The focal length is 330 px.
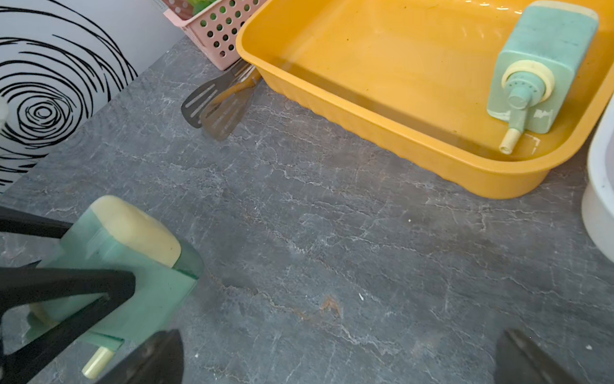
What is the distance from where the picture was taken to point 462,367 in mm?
221

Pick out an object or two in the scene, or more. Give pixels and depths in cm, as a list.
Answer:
- mint green sharpener (132,253): 21.6 cm

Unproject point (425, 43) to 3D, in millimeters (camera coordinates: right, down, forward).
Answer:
(140, -163, 358)

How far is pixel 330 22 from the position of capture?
435 millimetres

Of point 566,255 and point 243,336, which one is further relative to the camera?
point 243,336

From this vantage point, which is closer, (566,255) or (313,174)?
(566,255)

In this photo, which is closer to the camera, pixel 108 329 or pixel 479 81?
pixel 108 329

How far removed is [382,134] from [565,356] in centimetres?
18.6

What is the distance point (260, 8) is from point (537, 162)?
335mm

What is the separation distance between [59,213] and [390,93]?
1.403 ft

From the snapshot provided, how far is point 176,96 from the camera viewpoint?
0.48 meters

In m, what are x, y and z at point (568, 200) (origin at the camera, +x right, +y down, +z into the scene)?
(0.206, 0.006, 0.239)

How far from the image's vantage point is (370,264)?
27.4 centimetres

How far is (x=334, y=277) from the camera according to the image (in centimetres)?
28.0

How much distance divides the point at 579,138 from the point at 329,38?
0.32 metres

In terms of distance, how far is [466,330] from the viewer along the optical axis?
9.00 inches

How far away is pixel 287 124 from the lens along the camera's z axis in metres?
0.38

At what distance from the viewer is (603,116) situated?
0.18 m
